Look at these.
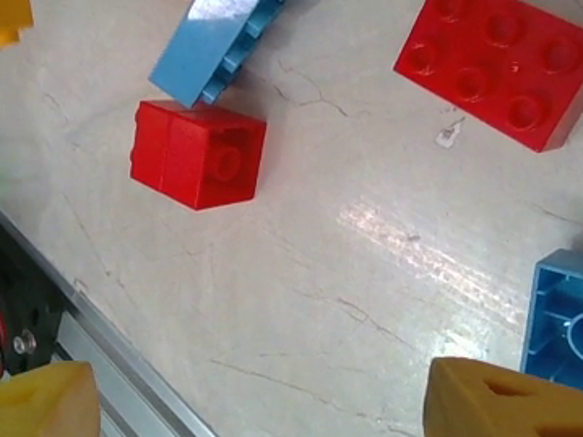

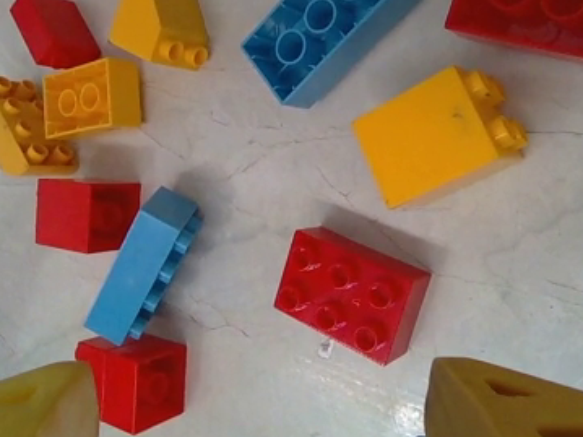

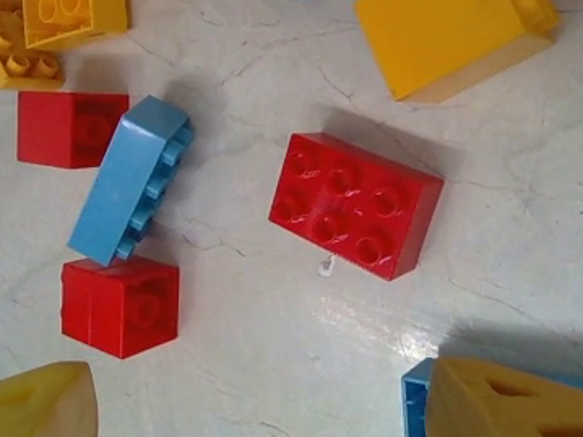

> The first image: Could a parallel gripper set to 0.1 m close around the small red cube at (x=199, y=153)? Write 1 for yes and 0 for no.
1
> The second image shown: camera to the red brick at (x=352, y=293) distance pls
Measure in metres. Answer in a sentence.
The depth of the red brick at (x=352, y=293) is 0.223 m.
